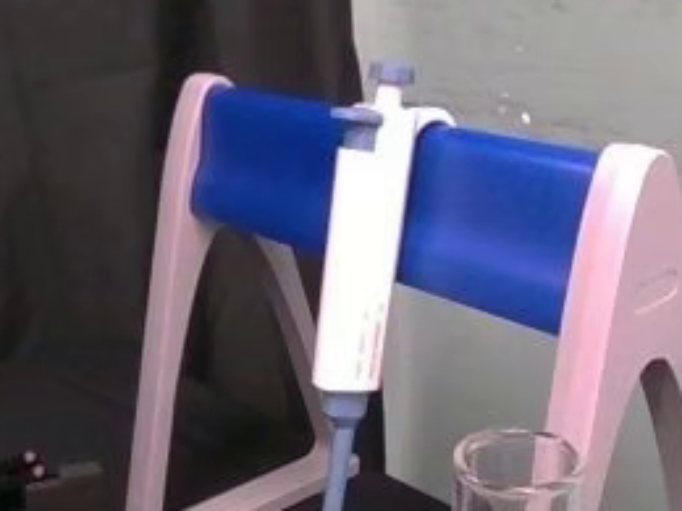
point column 407, row 360 z distance from camera (metres) ... 1.098
lens-to-point column 470, row 169 distance (metres) ... 0.415
depth at point column 560, row 166 (metres) ... 0.382
point column 567, row 116 range from camera (metres) ... 0.852
